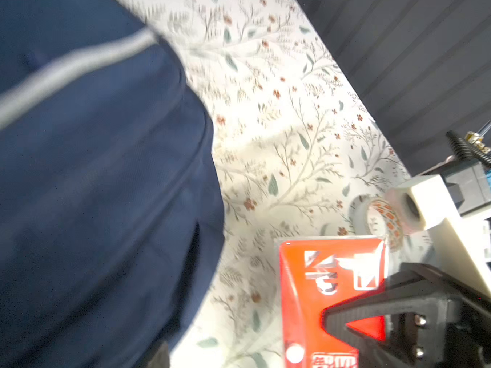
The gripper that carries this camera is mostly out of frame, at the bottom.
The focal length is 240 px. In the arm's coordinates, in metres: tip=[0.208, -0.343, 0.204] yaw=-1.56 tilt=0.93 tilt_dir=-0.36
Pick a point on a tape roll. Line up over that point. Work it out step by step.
Tape roll: at (380, 222)
Where the gripper would land: (189, 334)
Offset right in the image ≈ 0.317 m
Offset up in the image ≈ 0.152 m
Image right, in the arm's axes = (cos(yaw), sin(yaw)) = (cos(-1.56), sin(-1.56)) = (0.011, -1.000)
Image up, in the arm's axes = (-sin(yaw), cos(yaw)) = (1.000, 0.011)
Move = offset right × image right + offset up × image up = 0.317 × (0.011, -1.000) + 0.152 × (1.000, 0.011) = (0.155, -0.315) m
New position = tip + move = (0.208, -0.343) + (0.155, -0.315) = (0.363, -0.658) m
Distance to move = √(0.155² + (-0.315)²) = 0.351 m
Lined up to begin with (within 0.02 m)? 0.351 ≥ 0.02, so no
